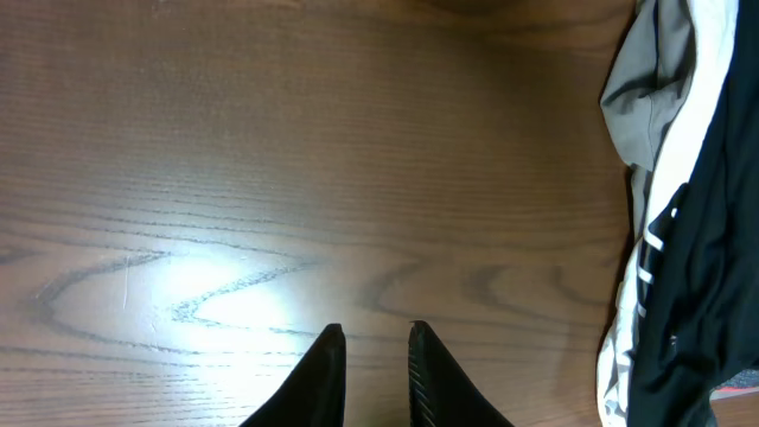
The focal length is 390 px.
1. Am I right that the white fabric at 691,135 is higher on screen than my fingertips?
Yes.
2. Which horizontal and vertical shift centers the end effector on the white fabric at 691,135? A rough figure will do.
Relative to where the gripper currently aims, the white fabric at 691,135 lies 25 cm right and 0 cm up.
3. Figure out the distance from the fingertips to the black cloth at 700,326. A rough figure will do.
The distance from the fingertips to the black cloth at 700,326 is 37 cm.
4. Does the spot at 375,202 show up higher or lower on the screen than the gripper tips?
In the 2D image, the spot at 375,202 appears higher than the gripper tips.
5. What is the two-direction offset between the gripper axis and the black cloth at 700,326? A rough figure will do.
Aligning the claw with the black cloth at 700,326 in the tool frame takes 28 cm right and 16 cm down.
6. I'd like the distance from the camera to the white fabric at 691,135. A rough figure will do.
Along the camera's viewing axis, the white fabric at 691,135 is 30 cm out.
